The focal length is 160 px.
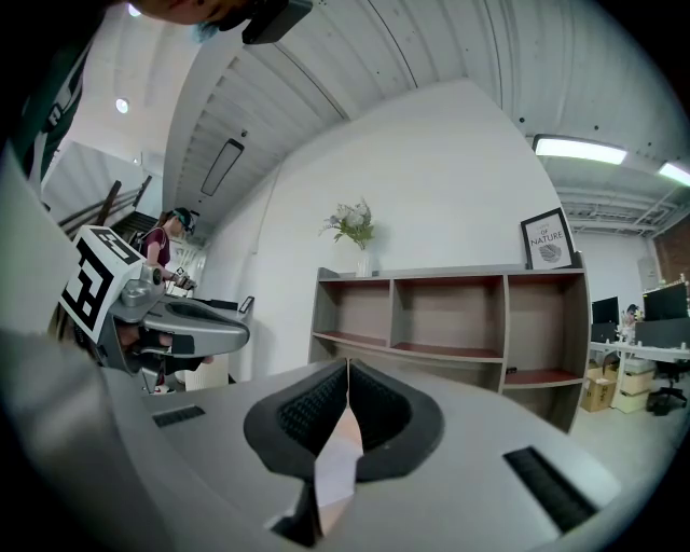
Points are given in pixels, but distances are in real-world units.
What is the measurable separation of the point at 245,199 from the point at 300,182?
5.468 feet

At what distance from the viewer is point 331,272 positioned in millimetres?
743

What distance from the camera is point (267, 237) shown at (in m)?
1.371

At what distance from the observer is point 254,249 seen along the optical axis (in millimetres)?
1474

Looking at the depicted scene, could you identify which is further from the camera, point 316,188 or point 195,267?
point 195,267

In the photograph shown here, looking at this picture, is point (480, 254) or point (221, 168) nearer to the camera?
point (480, 254)

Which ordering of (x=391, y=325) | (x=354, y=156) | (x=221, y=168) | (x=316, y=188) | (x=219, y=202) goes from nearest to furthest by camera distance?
1. (x=391, y=325)
2. (x=354, y=156)
3. (x=316, y=188)
4. (x=221, y=168)
5. (x=219, y=202)

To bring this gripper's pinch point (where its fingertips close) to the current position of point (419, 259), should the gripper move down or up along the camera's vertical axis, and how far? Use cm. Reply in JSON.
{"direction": "up", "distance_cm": 12.9}

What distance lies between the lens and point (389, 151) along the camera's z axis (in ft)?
2.691

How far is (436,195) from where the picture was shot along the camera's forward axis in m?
0.616

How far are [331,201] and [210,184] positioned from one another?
2046 millimetres

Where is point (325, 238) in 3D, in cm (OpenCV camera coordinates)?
(-13.0, -23.4, 93.1)

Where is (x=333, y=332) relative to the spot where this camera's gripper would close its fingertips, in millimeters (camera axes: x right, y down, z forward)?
(-53, 181, 583)

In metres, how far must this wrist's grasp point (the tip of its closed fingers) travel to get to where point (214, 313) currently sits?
0.162

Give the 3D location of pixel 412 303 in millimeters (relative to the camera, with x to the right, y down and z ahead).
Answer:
(240, 91, 576)

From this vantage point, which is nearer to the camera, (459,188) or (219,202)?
(459,188)

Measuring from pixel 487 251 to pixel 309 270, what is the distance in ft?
2.815

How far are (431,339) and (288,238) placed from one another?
1.105m

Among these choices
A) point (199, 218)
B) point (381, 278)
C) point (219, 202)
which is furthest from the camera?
point (199, 218)

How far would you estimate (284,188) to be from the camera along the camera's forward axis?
4.820 ft

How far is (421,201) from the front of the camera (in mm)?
651

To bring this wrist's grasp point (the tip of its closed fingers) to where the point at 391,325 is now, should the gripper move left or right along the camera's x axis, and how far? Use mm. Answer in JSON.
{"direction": "right", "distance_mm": 140}

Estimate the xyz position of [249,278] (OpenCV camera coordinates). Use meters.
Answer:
(-0.926, -0.002, 1.412)

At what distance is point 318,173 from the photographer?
1172 mm

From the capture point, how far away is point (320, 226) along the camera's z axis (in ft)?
3.213

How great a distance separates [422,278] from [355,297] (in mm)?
331

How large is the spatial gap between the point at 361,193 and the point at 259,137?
71.33 inches
